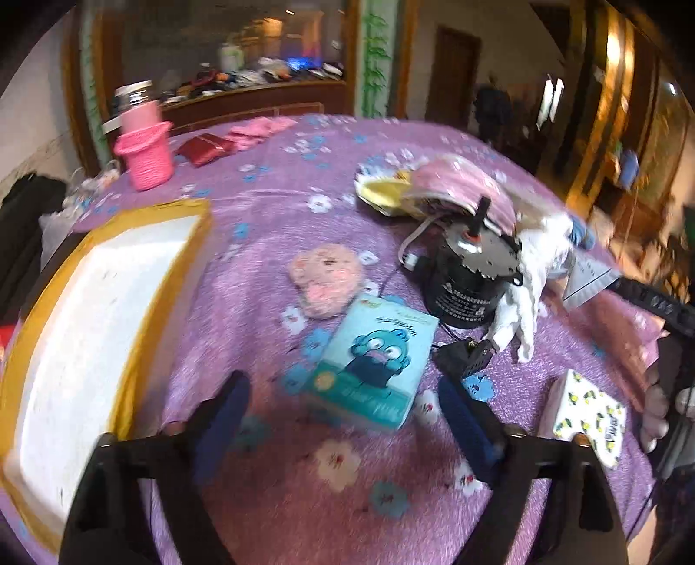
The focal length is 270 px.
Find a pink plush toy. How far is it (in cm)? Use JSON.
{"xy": [328, 278], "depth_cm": 17.3}
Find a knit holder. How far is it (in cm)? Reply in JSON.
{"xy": [146, 148], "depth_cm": 26.9}
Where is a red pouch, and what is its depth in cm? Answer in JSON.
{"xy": [202, 148], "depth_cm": 37.9}
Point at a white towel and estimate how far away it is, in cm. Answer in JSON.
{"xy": [527, 278], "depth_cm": 16.4}
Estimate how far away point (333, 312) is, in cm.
17.2
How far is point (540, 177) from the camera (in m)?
1.618
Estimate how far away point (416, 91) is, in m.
3.350
